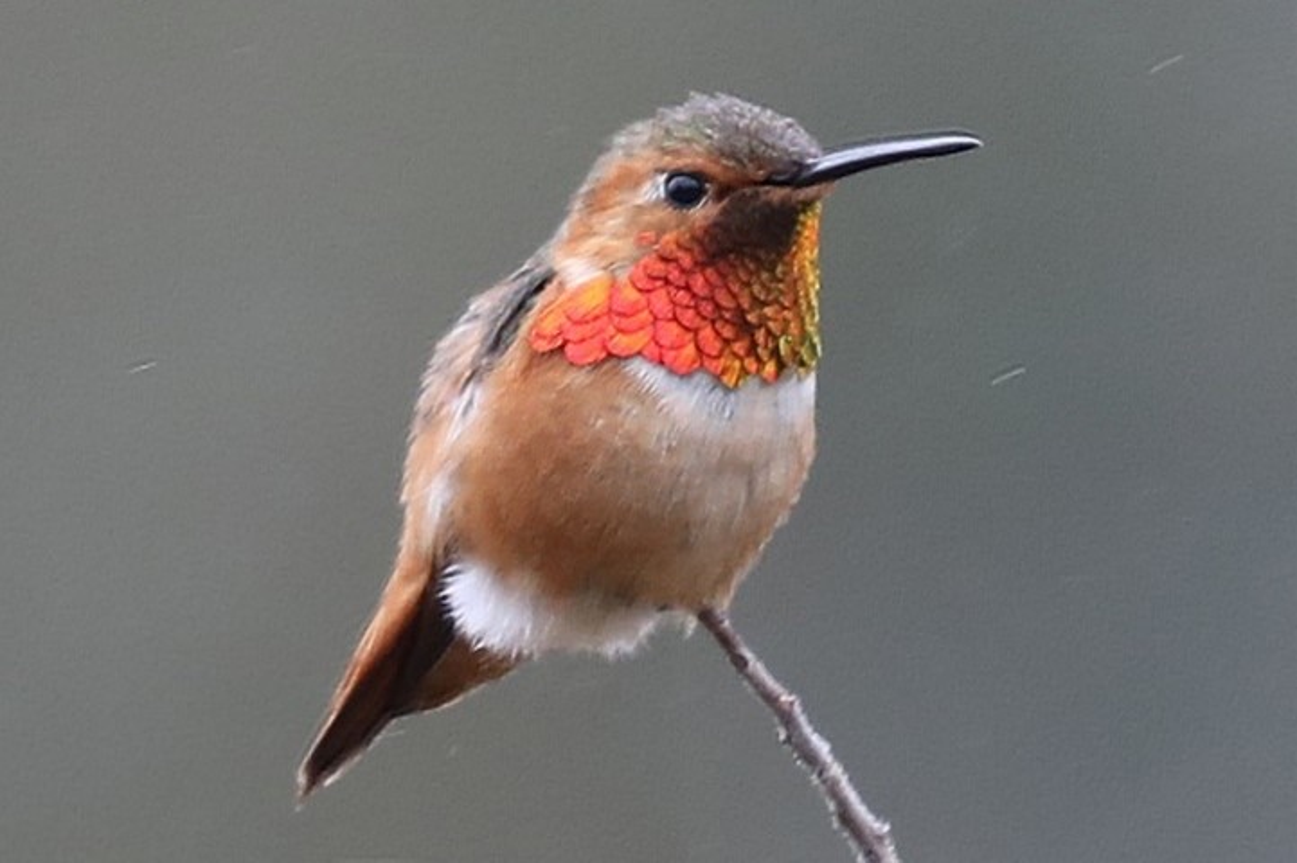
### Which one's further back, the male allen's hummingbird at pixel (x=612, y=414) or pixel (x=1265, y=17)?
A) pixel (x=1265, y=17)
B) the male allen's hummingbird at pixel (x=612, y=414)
A)

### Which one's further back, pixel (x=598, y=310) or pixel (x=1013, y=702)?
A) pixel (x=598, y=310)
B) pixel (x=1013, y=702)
B)

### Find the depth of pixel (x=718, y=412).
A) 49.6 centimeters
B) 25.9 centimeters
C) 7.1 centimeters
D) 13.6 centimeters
B)

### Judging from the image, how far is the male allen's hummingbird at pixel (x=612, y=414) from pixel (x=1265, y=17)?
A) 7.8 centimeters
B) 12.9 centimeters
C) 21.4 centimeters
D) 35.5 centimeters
B)

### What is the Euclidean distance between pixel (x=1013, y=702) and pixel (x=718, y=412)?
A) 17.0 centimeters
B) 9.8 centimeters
B)

